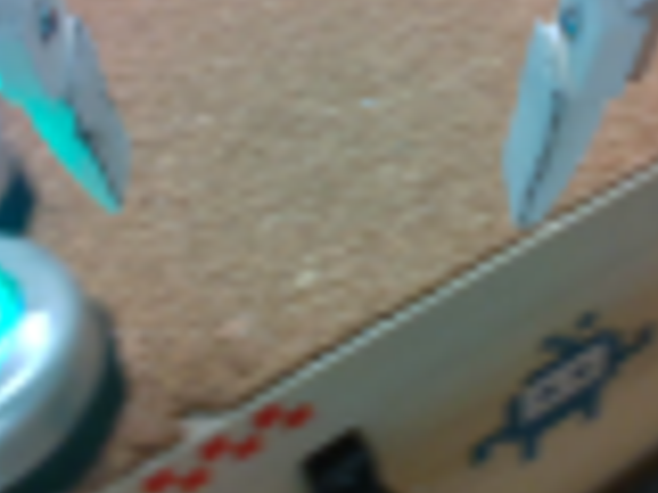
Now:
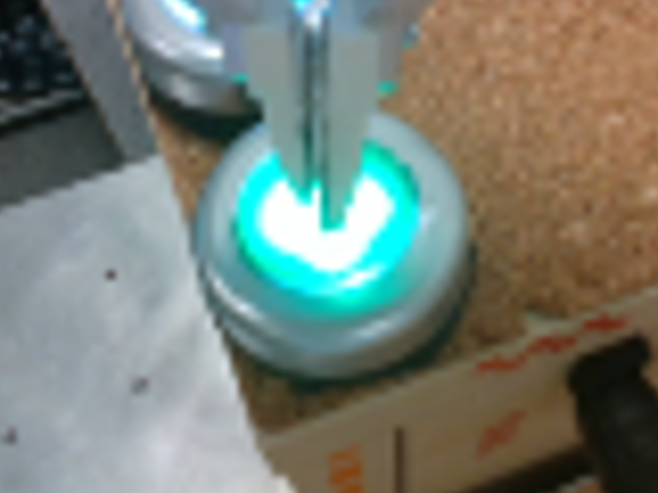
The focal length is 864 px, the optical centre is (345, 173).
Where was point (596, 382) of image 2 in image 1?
out of view
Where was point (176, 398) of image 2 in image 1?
out of view
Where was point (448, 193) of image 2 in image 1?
[56, 298]
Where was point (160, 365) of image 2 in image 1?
out of view
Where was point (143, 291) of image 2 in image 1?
out of view
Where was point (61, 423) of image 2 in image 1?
out of view
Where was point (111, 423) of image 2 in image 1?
out of view
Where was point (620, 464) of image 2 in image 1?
out of view
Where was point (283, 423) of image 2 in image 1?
out of view
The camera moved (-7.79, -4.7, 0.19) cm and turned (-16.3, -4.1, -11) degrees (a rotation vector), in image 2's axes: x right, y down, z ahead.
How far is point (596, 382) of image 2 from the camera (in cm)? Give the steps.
Same point in image 1: out of view, so can't triangulate
Depth ~ 28.2 cm
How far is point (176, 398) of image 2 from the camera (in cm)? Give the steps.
Same point in image 1: out of view, so can't triangulate
Depth ~ 68.4 cm
